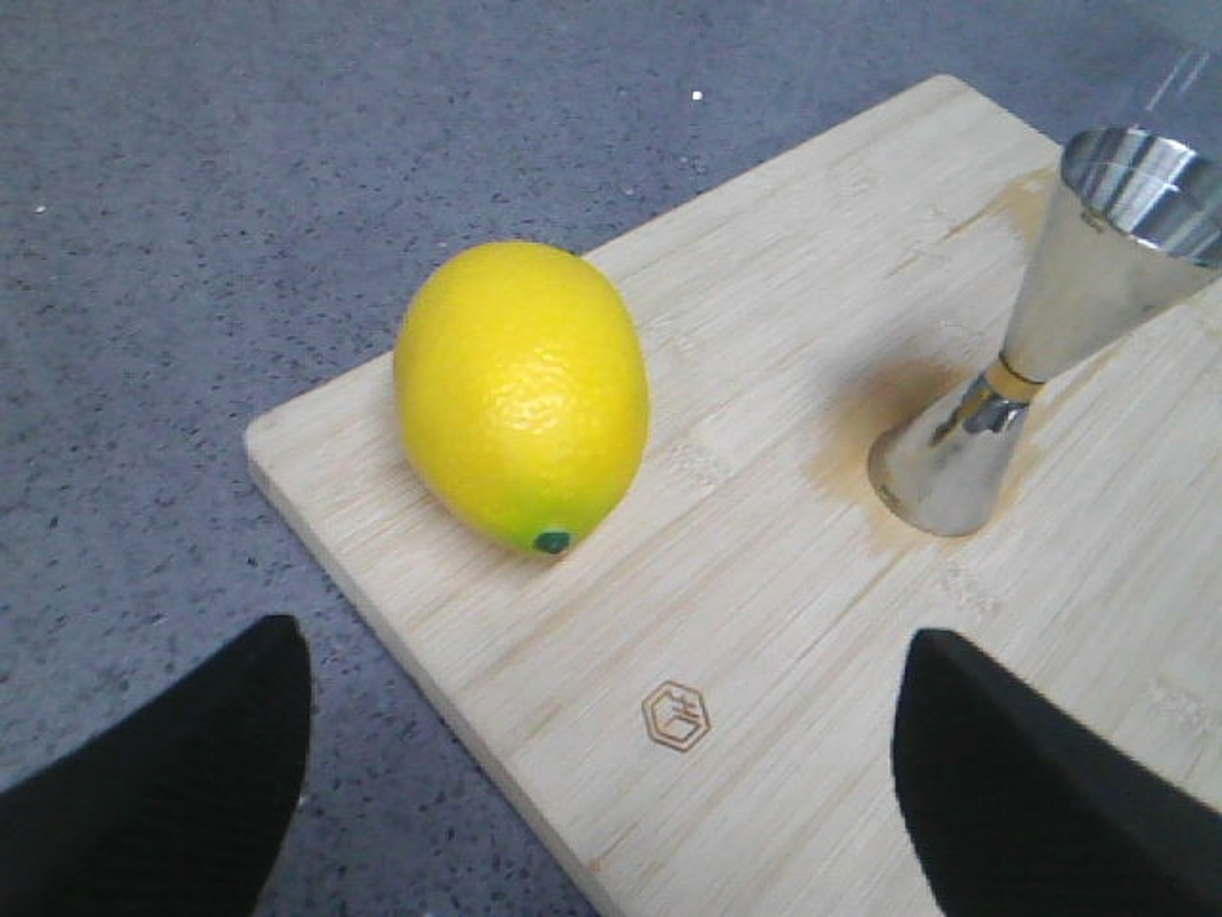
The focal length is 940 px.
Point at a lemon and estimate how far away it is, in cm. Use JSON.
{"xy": [520, 367], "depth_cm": 21.5}
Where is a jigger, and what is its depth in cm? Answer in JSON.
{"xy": [1131, 239], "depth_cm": 19.9}
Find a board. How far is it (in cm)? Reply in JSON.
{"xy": [673, 692], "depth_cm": 24.0}
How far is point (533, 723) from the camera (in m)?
0.227
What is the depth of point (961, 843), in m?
0.095
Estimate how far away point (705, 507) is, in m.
0.277
